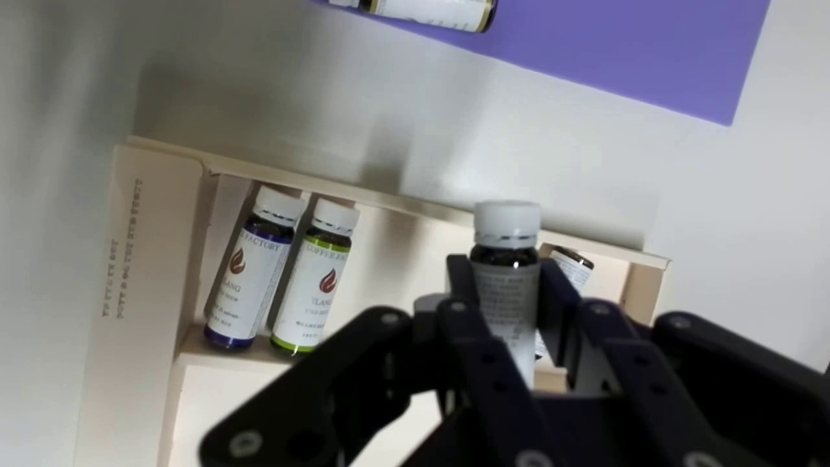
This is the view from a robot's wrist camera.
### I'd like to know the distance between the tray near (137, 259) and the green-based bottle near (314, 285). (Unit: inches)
3.0 inches.

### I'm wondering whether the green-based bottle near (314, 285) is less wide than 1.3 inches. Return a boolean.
True

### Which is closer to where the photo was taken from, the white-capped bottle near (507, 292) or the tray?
The white-capped bottle.

